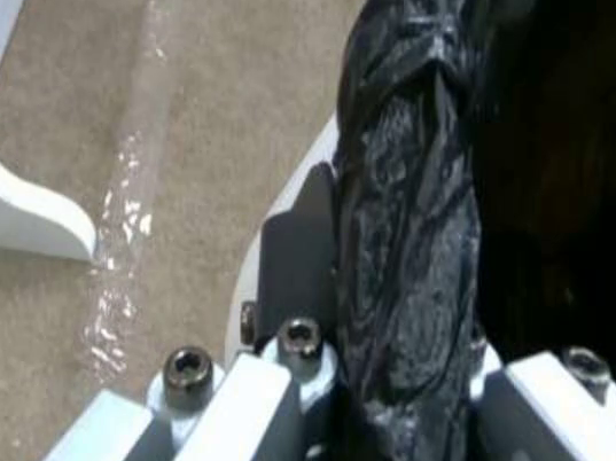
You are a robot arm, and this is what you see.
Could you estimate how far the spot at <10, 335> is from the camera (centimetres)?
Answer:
The camera is 49.4cm from the spot at <10, 335>.
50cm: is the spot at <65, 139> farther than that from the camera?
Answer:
Yes
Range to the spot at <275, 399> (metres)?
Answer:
Roughly 0.083m.
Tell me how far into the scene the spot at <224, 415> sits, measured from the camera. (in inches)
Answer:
Roughly 3.2in.
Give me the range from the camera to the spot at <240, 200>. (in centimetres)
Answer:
That's 63.6cm.
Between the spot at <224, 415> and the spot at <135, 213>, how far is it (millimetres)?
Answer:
The distance is about 538mm.
